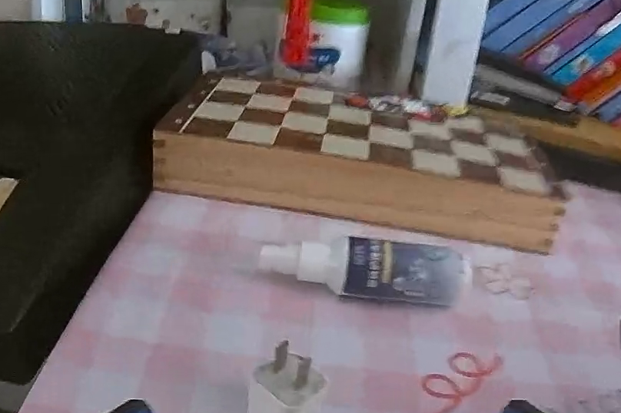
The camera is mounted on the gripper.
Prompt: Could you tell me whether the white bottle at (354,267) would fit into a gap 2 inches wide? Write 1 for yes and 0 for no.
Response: 1

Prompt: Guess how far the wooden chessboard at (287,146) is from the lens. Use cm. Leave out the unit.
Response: 37

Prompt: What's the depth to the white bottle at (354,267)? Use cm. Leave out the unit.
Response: 30

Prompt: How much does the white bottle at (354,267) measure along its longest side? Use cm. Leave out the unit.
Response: 12

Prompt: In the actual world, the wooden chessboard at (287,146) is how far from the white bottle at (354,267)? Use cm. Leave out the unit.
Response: 11

